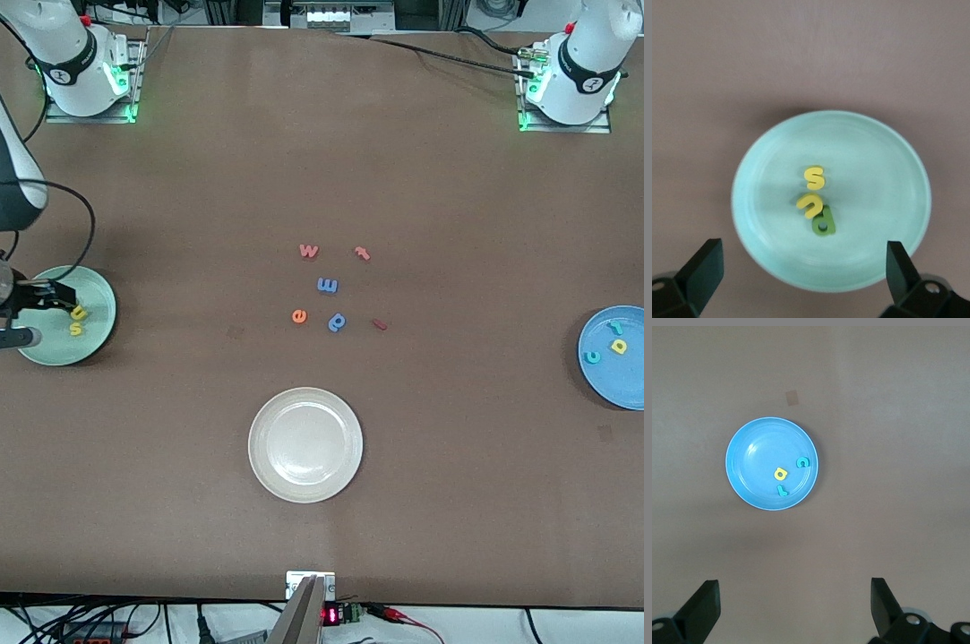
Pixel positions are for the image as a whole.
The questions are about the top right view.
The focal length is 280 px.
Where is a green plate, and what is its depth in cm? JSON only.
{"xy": [882, 181], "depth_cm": 29.1}
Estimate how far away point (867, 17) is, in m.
0.26
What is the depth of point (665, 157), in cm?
29.3
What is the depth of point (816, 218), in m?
0.30
